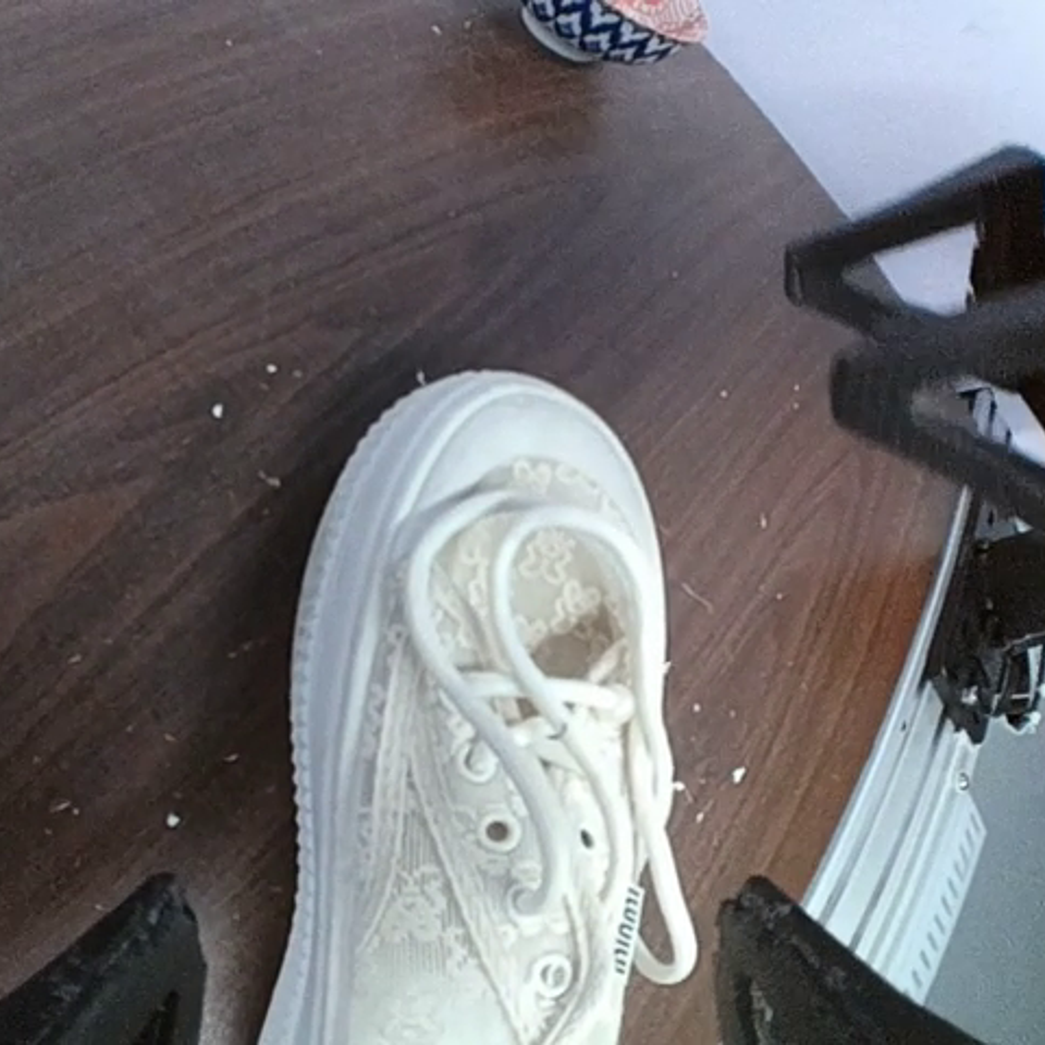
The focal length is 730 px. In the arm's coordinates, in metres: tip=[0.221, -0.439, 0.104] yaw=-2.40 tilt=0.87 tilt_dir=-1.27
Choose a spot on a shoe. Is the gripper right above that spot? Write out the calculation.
Shoe: at (484, 763)
Where the gripper would land: (355, 886)
Offset right in the picture: about 0.024 m
Offset up in the picture: about 0.025 m
Picture right, in the arm's axes = (cos(yaw), sin(yaw)) = (cos(-2.40), sin(-2.40)) = (-0.737, -0.675)
Picture up, in the arm's axes = (-sin(yaw), cos(yaw)) = (0.675, -0.737)
Move = offset right * picture right + offset up * picture up = 0.024 * (-0.737, -0.675) + 0.025 * (0.675, -0.737) = (-0.001, -0.035) m
Goal = tip + move = (0.221, -0.439) + (-0.001, -0.035) = (0.220, -0.474) m
Distance to move = sqrt((-0.001)^2 + (-0.035)^2) = 0.035 m
Lined up (within 0.02 m)? 0.035 >= 0.02, so no
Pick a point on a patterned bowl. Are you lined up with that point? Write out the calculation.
Patterned bowl: at (586, 31)
Where the gripper would land: (355, 886)
Offset right in the picture: about 0.089 m
Offset up in the picture: about 0.339 m
Picture right, in the arm's axes = (cos(yaw), sin(yaw)) = (cos(-2.40), sin(-2.40)) = (-0.737, -0.675)
Picture up, in the arm's axes = (-sin(yaw), cos(yaw)) = (0.675, -0.737)
Move = offset right * picture right + offset up * picture up = 0.089 * (-0.737, -0.675) + 0.339 * (0.675, -0.737) = (0.163, -0.310) m
Goal = tip + move = (0.221, -0.439) + (0.163, -0.310) = (0.384, -0.749) m
Distance to move = sqrt(0.163^2 + (-0.310)^2) = 0.350 m
Lined up (within 0.02 m)? 0.350 >= 0.02, so no
